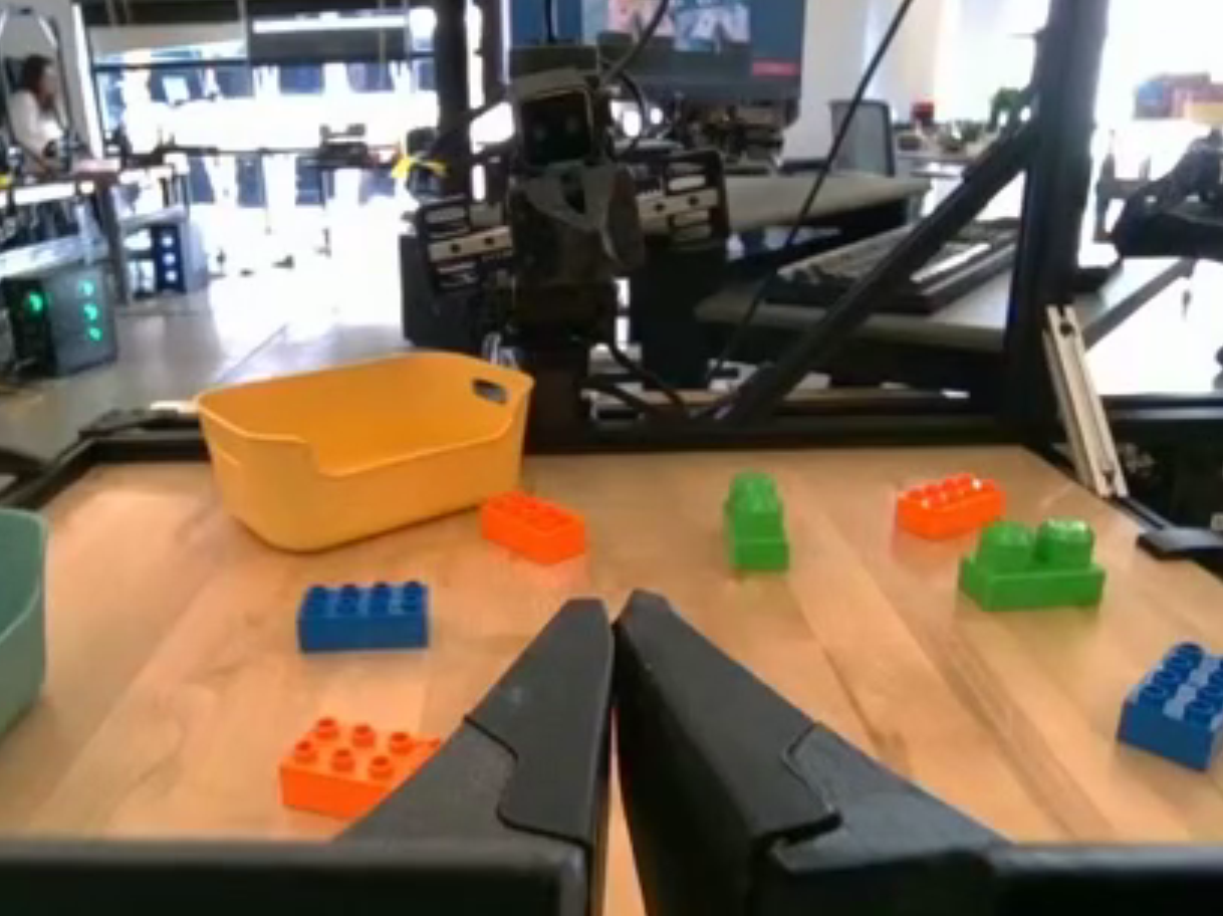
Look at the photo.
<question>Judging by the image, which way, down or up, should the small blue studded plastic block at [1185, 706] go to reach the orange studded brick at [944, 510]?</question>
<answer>up</answer>
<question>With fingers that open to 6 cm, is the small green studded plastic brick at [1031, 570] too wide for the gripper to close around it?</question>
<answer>no</answer>
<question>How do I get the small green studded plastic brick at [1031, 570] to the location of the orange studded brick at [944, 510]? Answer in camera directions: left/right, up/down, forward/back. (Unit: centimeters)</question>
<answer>left 0.8 cm, up 2.9 cm and forward 8.6 cm</answer>
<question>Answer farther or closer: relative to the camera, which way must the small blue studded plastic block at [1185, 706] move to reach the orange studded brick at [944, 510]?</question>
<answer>farther</answer>
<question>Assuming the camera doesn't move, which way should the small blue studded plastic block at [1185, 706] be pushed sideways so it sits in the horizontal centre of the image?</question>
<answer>left</answer>
